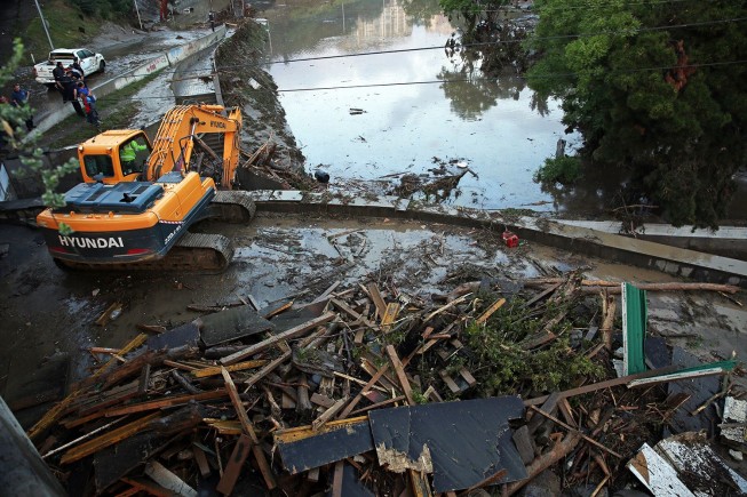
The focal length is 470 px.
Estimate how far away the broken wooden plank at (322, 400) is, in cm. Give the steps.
Edges: (311, 396), (333, 404)
Real span ≈ 30.5 cm
Span in pixels = sqrt((333 - 311)^2 + (404 - 396)^2) = 23 px
Distance from the camera = focal length * real span / span in pixels = 470 * 30.5 / 23 = 623.3 cm
